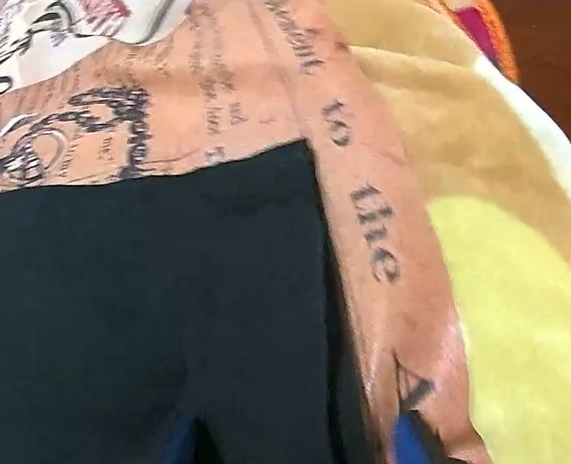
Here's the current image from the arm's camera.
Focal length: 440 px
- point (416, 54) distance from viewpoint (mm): 186
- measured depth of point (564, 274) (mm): 117
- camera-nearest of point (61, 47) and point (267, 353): point (267, 353)
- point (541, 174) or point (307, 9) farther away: point (307, 9)
